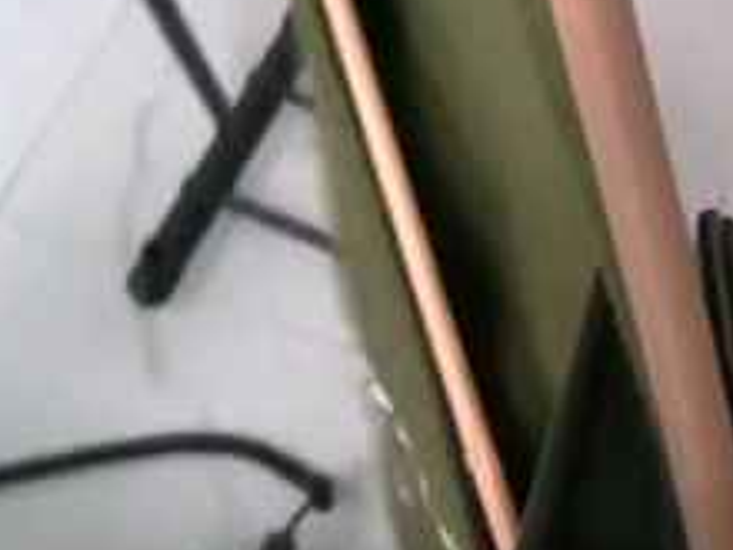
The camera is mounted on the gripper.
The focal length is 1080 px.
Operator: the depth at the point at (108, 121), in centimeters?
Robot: roughly 127.7 cm
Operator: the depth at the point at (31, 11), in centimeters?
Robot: roughly 133.8 cm
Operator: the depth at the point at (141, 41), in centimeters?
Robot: roughly 130.8 cm
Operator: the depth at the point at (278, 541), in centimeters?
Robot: roughly 108.2 cm
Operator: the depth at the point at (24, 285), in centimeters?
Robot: roughly 122.0 cm
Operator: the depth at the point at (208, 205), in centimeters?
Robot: roughly 120.3 cm
